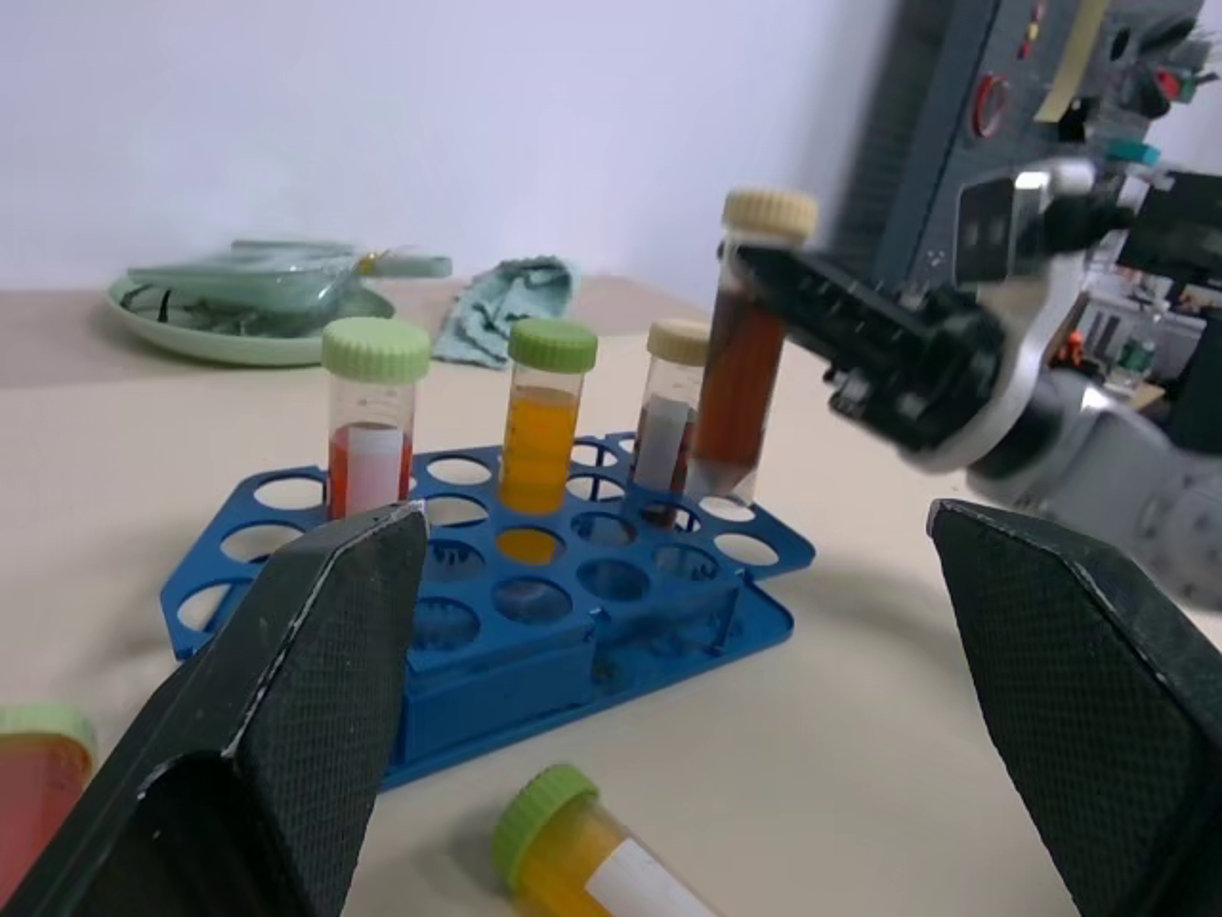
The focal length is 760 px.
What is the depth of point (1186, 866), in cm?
6.0
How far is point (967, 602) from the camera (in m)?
0.093
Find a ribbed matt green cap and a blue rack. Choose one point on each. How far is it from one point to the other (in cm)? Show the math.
Ribbed matt green cap: pixel (384, 352), depth ≈ 23.6 cm
Blue rack: pixel (642, 602), depth ≈ 26.8 cm
Offset in the image plane ≈ 11.7 cm
Depth offset = 26.8 − 23.6 = 3.2 cm
Straight-line distance = √(offset in the image plane² + depth offset²) = √(11.7² + 3.2²) = 12.1 cm
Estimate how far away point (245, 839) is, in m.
0.059
